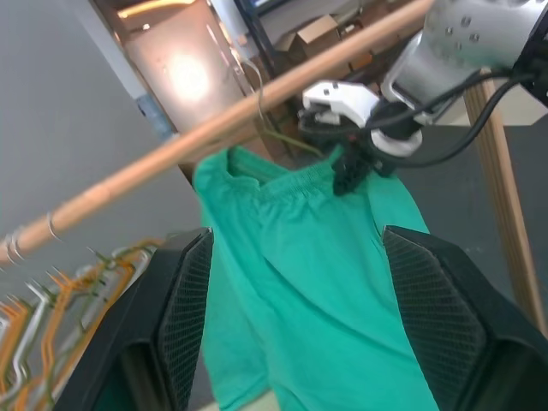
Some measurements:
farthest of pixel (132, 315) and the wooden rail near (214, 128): The wooden rail near (214, 128).
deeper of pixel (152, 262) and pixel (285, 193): Pixel (285, 193).
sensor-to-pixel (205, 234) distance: 9.7 centimetres.
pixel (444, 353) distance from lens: 7.1 centimetres.
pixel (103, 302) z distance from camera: 47.5 centimetres.
